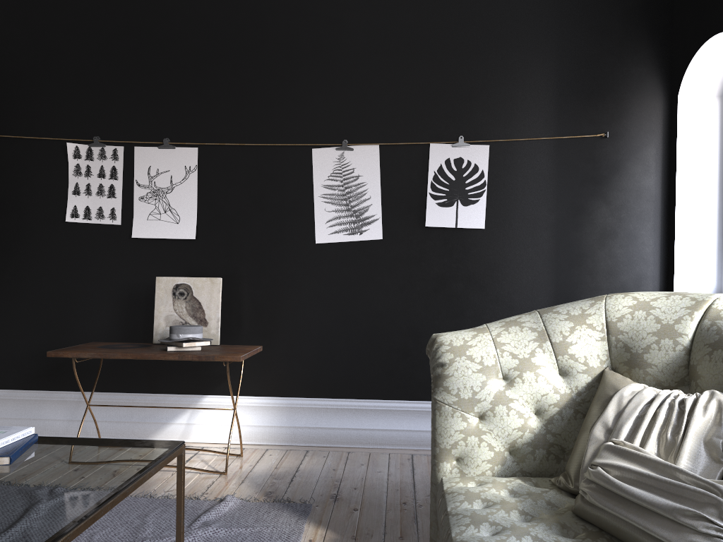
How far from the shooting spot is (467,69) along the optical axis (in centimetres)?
427

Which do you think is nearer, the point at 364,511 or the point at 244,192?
the point at 364,511

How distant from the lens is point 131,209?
442 cm

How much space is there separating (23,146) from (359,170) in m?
2.41

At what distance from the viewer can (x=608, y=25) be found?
421cm

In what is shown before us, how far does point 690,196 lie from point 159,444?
361 cm

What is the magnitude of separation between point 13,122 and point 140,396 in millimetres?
2164

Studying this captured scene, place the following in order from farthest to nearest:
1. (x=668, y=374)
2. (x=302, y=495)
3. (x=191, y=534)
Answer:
1. (x=302, y=495)
2. (x=191, y=534)
3. (x=668, y=374)

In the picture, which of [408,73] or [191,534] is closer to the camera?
[191,534]

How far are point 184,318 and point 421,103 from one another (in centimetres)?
215

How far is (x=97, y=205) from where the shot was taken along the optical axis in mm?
4435

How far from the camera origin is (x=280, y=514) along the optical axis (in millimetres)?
3057

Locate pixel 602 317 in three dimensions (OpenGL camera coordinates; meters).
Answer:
(0.94, -0.13, -2.43)

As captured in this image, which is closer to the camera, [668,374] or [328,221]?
[668,374]

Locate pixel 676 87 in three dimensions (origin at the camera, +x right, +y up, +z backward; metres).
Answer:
(2.08, 1.29, -4.13)

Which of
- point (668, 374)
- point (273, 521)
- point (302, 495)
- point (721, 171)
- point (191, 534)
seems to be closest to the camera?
point (668, 374)

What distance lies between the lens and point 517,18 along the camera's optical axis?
167 inches

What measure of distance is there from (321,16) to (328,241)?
1.56m

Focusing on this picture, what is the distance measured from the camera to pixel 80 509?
161 centimetres

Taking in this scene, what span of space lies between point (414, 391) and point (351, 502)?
1205 millimetres

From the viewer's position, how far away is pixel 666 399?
202 cm

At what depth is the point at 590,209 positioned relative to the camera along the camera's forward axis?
423cm

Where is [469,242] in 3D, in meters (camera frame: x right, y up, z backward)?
(0.74, 0.28, -4.28)
